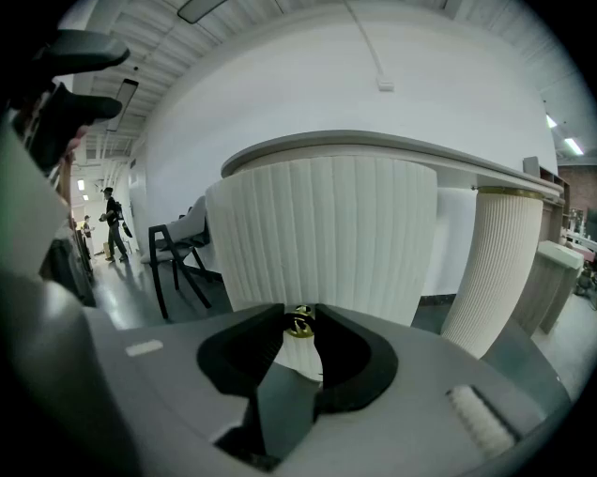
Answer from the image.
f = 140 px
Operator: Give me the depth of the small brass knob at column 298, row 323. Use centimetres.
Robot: Roughly 9.6 centimetres from the viewpoint.
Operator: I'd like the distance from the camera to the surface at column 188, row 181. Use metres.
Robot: 1.052 metres from the camera.
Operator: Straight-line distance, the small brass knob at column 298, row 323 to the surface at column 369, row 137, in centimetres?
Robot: About 20.5 centimetres apart.
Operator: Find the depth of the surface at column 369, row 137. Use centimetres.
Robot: Somewhere near 13.6 centimetres.
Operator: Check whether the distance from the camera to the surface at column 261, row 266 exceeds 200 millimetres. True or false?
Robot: False.
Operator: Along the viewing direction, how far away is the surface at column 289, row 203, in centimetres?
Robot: The camera is 8.8 centimetres from the surface at column 289, row 203.
